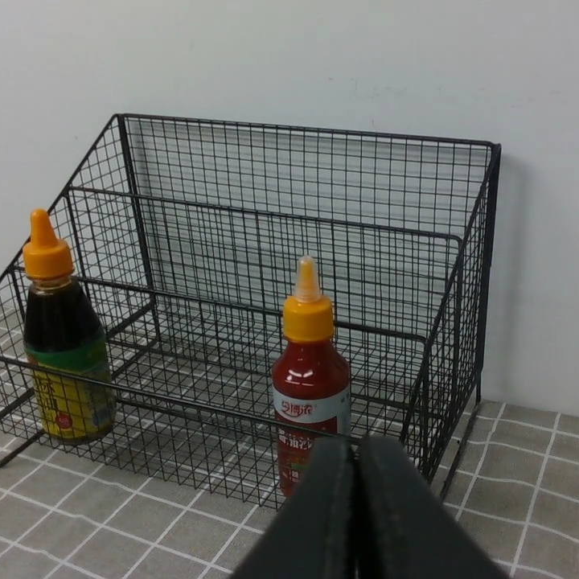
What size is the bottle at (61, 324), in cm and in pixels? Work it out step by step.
Physical size: about 18.1 cm
Opposite edges: (47, 214), (78, 443)
Size in the image = sqrt((78 - 47)^2 + (443 - 214)^2) = 231 px
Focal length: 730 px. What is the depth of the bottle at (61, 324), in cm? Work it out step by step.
Distance from the camera = focal length * physical size / size in the image = 730 * 18.1 / 231 = 57.2 cm
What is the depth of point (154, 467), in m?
0.63
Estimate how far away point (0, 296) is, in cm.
90.0
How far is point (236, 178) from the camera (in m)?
0.68
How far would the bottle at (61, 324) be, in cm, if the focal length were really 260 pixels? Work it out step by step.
Distance from the camera = focal length * physical size / size in the image = 260 * 18.1 / 231 = 20.4 cm
